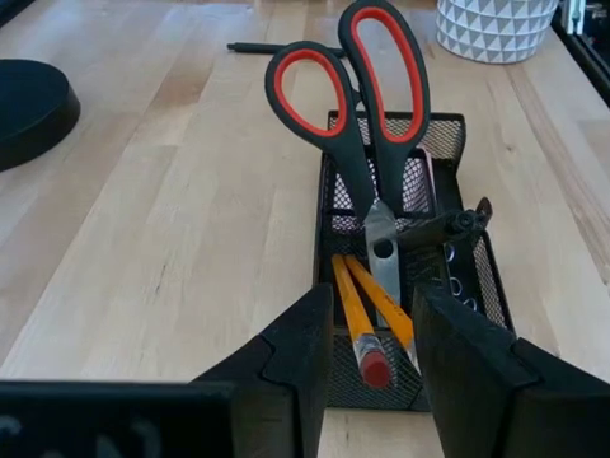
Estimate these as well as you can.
Query: Does the spot at [28, 280] sit beyond the 50cm mark from the camera? True or false?
Result: False.
Query: Could you estimate how far the spot at [164, 96] is from the camera, in cm? A rough figure will do. Tell me briefly.
Result: Around 43cm.
Query: Need the camera-distance difference: the spot at [426, 401] minus the spot at [46, 392]. Report lengths in cm. A rough figure will do. Tell me briefly.
Result: Around 17cm deeper.
Query: please estimate depth for the spot at [292, 393]
Report lengths in cm. A rough figure will do. Tell me briefly.
Result: About 6cm.
Query: Tell me which of the spot at [563, 351] and the spot at [221, 106] sits nearer to the lens. Tell me briefly.
Result: That's the spot at [563, 351].
Query: Not the pixel distance, the real one: how far is the spot at [46, 392] from the spot at [164, 96], in cm? A rough figure will do. Tell me briefly.
Result: Just about 44cm.
Query: how far apart the spot at [28, 280] and the spot at [426, 401]
Report lengths in cm. A rough figure will do. Tell me briefly.
Result: 26cm
